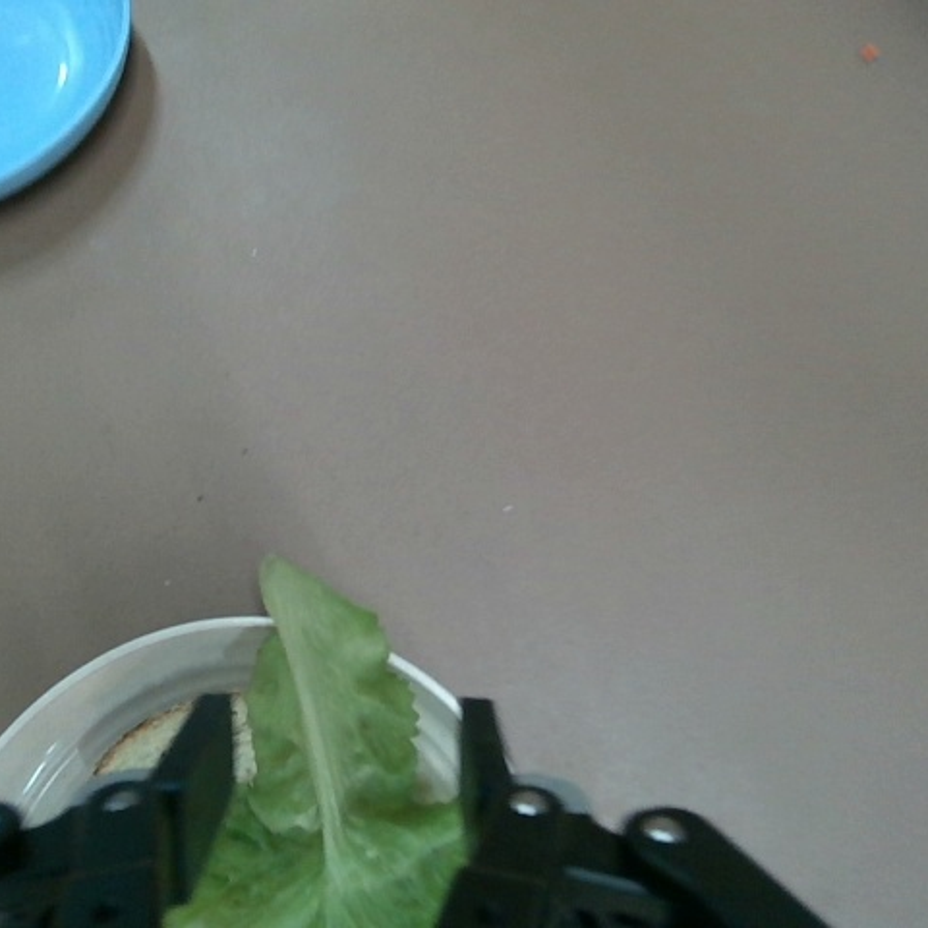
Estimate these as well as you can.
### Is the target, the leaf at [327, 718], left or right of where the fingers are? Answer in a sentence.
To grasp the leaf at [327, 718], the jaws have to slide left.

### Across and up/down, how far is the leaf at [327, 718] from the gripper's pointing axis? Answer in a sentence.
The alignment correction needed for the leaf at [327, 718] in the gripper's frame is 1.0 cm to the left and 2.4 cm down.

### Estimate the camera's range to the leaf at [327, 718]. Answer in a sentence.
The leaf at [327, 718] is at a depth of 22.8 cm.

